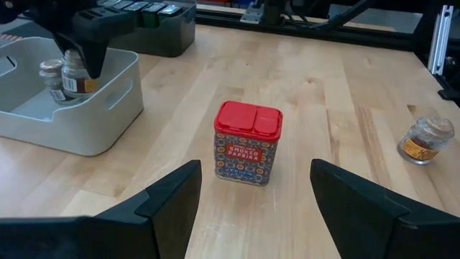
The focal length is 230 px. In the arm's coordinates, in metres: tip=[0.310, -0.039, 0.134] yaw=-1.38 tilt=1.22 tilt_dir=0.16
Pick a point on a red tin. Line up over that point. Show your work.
Red tin: pixel (246, 142)
Going straight down, the gripper lands: below the image
Offset right in the image ≈ 0.010 m
Offset up in the image ≈ 0.096 m
Image right, in the arm's axes = (cos(yaw), sin(yaw)) = (cos(-1.38), sin(-1.38)) = (0.190, -0.982)
Image up, in the arm's axes = (-sin(yaw), cos(yaw)) = (0.982, 0.190)
Move = offset right · image right + offset up · image up = 0.010 · (0.190, -0.982) + 0.096 · (0.982, 0.190) = (0.096, 0.008) m
New position = tip + move = (0.310, -0.039) + (0.096, 0.008) = (0.406, -0.031) m
Length of the move = √(0.096² + 0.008²) = 0.096 m
Lined up to begin with (within 0.02 m)? 0.096 ≥ 0.02, so no
